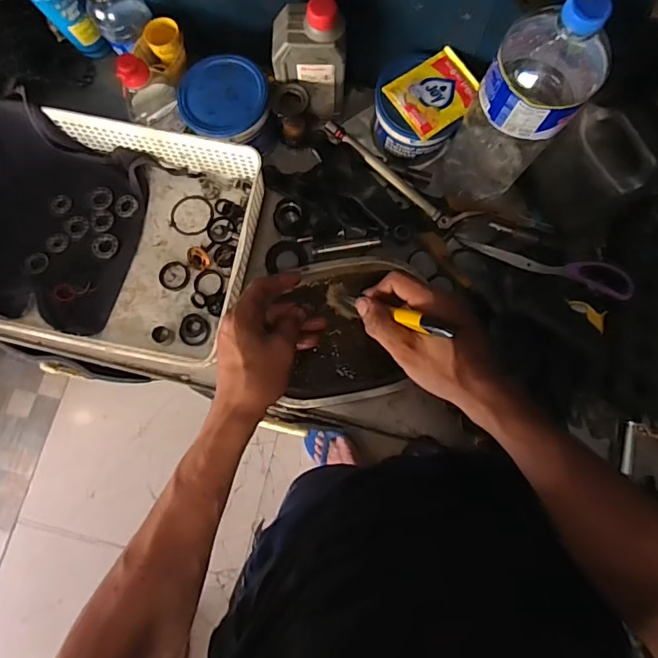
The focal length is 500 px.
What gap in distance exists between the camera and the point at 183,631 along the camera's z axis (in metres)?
0.420

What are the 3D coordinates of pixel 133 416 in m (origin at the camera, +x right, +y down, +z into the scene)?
(-0.535, 0.220, 1.451)

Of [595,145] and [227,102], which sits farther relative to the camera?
[227,102]

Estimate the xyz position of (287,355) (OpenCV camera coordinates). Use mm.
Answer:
(-38, 19, 471)

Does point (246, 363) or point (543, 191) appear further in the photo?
point (543, 191)

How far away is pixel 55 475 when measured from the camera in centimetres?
142.8

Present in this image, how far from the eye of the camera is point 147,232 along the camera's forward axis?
0.602 m

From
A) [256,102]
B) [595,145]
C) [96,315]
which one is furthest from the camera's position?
[96,315]

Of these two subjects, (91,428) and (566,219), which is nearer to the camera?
(566,219)

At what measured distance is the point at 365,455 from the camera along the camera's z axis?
135.0cm

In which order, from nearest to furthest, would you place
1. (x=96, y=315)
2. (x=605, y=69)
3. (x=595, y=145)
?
(x=605, y=69) < (x=595, y=145) < (x=96, y=315)

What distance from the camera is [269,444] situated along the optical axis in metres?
1.408

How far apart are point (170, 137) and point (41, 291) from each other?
0.738 ft

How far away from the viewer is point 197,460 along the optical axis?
0.428 m

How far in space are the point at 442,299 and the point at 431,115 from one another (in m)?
0.233

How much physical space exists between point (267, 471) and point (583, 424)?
38.23 inches

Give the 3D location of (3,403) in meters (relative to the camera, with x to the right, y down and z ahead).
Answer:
(-0.885, 0.182, 1.439)

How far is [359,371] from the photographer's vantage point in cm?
59.4

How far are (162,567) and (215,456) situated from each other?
0.080 metres

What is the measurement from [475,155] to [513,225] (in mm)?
97

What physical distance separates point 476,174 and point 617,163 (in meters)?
0.168

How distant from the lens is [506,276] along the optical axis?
56.3cm

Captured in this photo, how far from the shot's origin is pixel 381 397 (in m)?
0.589
